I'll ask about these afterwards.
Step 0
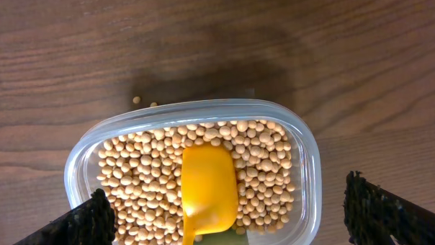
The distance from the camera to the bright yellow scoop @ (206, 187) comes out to 15.2 centimetres.
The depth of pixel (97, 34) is 19.2 centimetres.
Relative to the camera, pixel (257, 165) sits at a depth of 16.7 centimetres.
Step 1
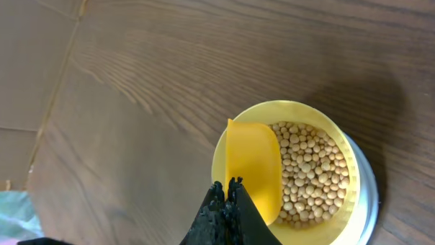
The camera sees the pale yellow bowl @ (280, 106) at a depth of 19.3 centimetres.
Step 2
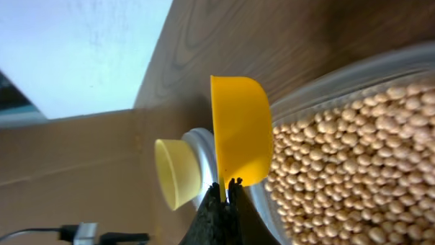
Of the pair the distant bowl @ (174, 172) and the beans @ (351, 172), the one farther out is the distant bowl.
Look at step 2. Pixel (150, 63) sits 69.3 centimetres from the camera.
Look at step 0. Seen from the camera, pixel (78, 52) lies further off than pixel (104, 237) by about 10.4 centimetres.
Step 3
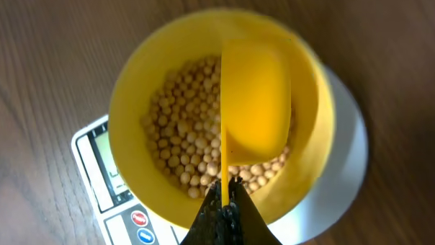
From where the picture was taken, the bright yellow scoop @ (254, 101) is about 10.1 centimetres away.
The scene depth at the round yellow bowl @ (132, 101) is 14.4 centimetres.
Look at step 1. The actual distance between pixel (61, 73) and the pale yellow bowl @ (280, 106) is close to 78.5 centimetres.
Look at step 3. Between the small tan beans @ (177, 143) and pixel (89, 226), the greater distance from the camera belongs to pixel (89, 226).
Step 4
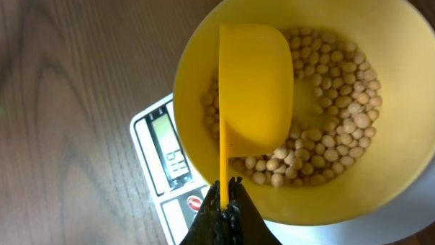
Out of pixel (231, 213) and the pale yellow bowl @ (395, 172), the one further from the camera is the pale yellow bowl @ (395, 172).
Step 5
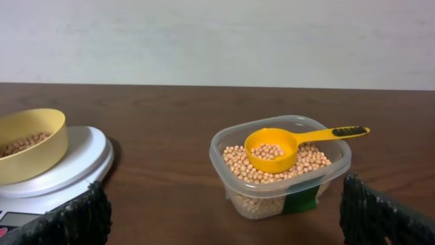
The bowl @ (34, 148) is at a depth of 26.6 centimetres.
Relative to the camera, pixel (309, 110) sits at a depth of 49.6 centimetres.
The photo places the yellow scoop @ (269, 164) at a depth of 26.6 centimetres.
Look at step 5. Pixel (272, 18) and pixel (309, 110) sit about 21.7 centimetres from each other.
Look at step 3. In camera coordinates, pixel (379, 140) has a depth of 18.8 centimetres.
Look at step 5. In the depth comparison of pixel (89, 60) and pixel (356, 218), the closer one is pixel (356, 218).
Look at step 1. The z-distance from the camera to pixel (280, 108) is 19.4 centimetres.
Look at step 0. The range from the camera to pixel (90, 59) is 19.7 centimetres.
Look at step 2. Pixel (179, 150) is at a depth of 36.5 centimetres.
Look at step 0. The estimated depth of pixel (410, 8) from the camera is 18.9 centimetres.
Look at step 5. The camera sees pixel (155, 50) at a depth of 57.9 centimetres.
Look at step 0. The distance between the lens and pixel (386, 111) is 21.1 centimetres.
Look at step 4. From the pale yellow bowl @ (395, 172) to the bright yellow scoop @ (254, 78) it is 7.3 centimetres.
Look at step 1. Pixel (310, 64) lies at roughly 26.1 centimetres from the camera.
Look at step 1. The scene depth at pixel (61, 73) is 73.9 centimetres.
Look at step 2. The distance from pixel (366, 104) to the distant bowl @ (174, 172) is 27.1 centimetres.
